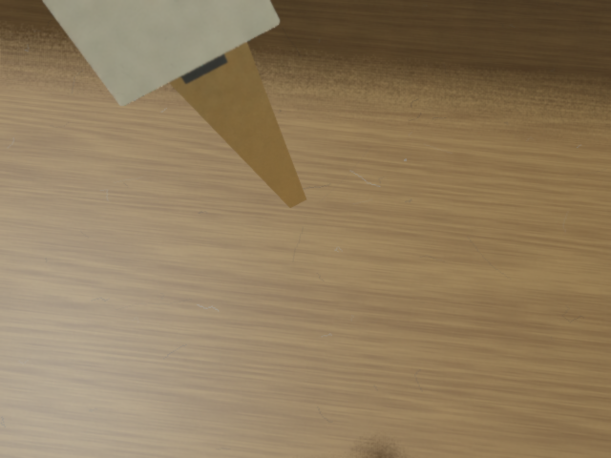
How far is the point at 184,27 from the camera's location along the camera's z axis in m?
0.219

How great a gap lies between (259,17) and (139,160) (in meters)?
0.332

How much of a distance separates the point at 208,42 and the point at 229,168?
31.8 centimetres

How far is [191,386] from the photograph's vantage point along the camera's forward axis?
17.66 inches

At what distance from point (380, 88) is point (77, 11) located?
1.292 ft

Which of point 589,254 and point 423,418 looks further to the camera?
point 589,254

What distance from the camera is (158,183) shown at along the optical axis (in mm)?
532

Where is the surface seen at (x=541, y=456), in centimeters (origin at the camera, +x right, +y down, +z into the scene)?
(10.9, 10.5, 42.8)

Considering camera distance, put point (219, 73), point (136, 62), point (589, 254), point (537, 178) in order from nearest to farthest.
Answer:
point (136, 62)
point (219, 73)
point (589, 254)
point (537, 178)

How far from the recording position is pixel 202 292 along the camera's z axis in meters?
0.484

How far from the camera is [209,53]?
22.6 centimetres

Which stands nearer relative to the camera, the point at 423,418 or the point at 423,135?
the point at 423,418

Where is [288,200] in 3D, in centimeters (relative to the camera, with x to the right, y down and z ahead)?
(-0.6, -1.0, 32.5)

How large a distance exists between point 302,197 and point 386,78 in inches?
11.19

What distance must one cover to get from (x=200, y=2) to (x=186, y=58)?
1.6 centimetres

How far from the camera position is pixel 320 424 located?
1.433 feet

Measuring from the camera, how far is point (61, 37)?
614 mm

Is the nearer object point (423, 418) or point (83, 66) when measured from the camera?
point (423, 418)

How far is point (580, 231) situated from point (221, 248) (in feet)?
0.652

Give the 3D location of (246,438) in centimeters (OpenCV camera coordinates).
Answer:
(-2.7, 9.7, 43.2)

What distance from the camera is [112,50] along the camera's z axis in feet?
0.713

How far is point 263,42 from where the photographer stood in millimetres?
614

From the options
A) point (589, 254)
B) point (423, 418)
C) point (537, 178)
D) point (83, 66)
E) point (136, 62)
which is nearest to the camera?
point (136, 62)
